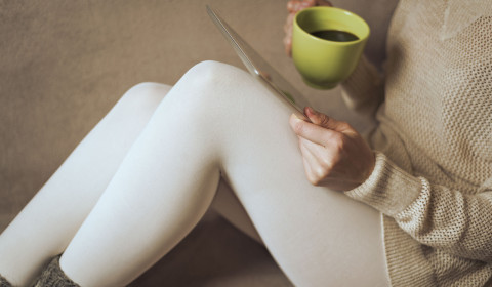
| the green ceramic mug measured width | 0.091 m |
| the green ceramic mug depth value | 0.606 m |
